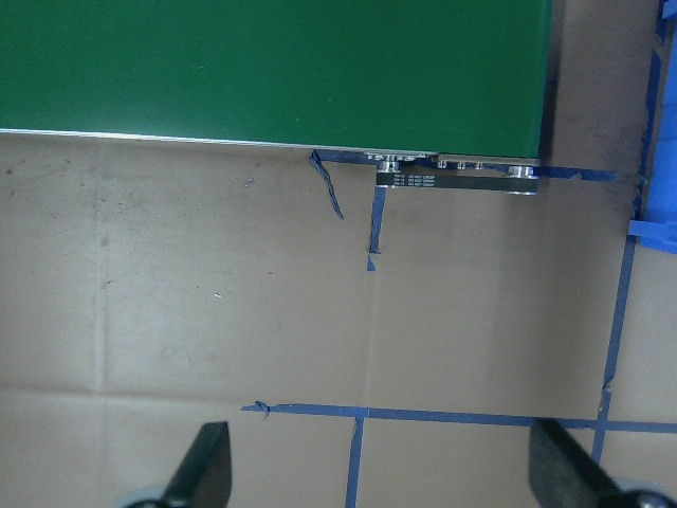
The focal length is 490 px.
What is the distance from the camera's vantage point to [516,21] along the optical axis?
1.192 ft

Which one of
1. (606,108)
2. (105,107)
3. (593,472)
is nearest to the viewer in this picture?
(593,472)

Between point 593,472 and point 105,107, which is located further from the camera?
point 105,107

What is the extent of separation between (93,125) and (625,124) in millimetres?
447

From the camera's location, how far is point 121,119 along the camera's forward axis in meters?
0.364

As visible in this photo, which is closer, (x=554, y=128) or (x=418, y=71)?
(x=418, y=71)

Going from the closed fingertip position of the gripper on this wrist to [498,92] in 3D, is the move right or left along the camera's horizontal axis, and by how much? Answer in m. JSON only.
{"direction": "right", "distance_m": 0.107}

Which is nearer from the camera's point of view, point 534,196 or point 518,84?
point 518,84

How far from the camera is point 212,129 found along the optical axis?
36.6 centimetres

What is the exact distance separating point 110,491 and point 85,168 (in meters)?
0.310

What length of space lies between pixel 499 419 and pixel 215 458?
40.9cm

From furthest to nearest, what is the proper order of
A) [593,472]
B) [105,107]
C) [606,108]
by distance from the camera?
[606,108] > [105,107] > [593,472]

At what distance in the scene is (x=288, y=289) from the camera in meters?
0.455

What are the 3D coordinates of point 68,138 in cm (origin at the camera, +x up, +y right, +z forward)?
(10.2, -24.0, 43.2)

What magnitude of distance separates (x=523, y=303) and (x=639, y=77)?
0.742 ft

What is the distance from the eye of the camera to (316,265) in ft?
1.486

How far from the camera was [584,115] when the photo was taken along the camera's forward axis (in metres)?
0.440

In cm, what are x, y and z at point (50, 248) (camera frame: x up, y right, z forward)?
(0.5, -26.3, 44.5)

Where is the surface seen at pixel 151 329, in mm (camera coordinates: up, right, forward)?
(-70, -176, 458)

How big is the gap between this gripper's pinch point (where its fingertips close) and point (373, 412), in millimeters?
327

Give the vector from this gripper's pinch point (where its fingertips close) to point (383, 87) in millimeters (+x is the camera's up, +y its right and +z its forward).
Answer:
(182, 20, 206)

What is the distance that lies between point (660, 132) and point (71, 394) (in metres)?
0.594

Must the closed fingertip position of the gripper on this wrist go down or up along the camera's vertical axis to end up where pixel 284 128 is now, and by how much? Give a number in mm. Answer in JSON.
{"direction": "up", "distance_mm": 151}

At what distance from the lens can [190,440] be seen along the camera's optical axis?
47.3 centimetres

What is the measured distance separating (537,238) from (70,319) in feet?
1.439

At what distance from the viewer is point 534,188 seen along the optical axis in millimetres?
377

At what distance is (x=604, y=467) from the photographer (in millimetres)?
487
